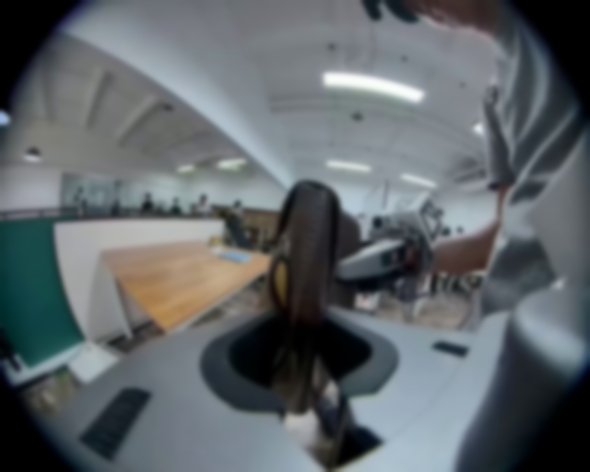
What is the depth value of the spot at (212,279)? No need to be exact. 0.6 m or so.
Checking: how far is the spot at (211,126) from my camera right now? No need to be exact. Maybe 1.4 m.
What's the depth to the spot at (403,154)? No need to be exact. Somewhere near 3.0 m.
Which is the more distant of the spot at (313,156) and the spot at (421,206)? The spot at (313,156).
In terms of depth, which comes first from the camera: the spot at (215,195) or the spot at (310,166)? The spot at (310,166) sits closer.
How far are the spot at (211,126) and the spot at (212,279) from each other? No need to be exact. About 1.9 m apart.
